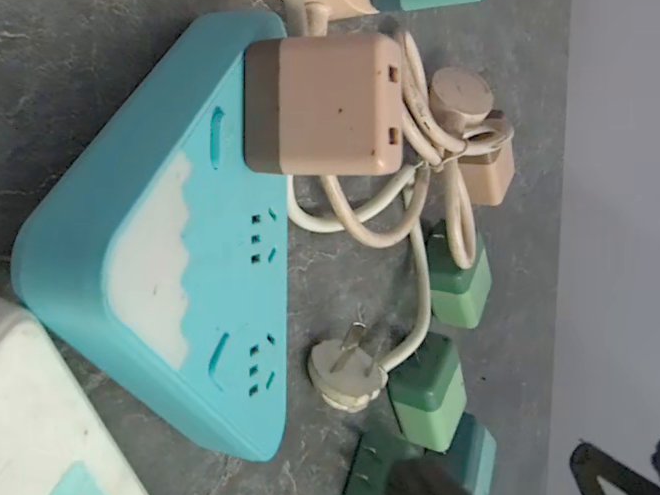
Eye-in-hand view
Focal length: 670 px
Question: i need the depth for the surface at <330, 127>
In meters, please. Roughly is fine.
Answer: 0.21 m

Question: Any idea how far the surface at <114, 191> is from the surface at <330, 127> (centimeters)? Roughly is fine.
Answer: 7 cm

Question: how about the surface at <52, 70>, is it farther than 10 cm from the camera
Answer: yes

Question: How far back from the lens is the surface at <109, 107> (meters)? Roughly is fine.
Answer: 0.21 m

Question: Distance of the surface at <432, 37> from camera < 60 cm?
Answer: yes

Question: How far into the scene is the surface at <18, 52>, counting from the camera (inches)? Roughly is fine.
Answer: 7 in

